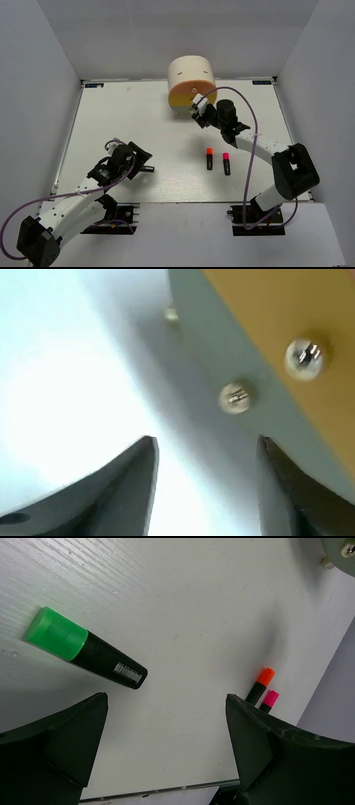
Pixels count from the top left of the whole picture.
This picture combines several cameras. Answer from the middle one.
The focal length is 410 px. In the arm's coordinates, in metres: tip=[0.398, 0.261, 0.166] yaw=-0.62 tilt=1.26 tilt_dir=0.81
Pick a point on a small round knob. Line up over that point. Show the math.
Small round knob: pixel (305, 357)
Going straight down, the gripper lands at: (128, 493)
Offset right in the picture ≈ 0.055 m
Offset up in the picture ≈ 0.052 m
Picture right, in the arm's axes = (cos(yaw), sin(yaw)) = (cos(-0.62), sin(-0.62)) = (0.814, -0.581)
Picture up, in the arm's axes = (-sin(yaw), cos(yaw)) = (0.581, 0.814)
Move = offset right × picture right + offset up × picture up = 0.055 × (0.814, -0.581) + 0.052 × (0.581, 0.814) = (0.075, 0.010) m
Target = tip + move = (0.398, 0.261) + (0.075, 0.010) = (0.473, 0.271) m
Length of the move = √(0.075² + 0.010²) = 0.076 m
Lined up already (within 0.02 m)? 0.076 ≥ 0.02, so no
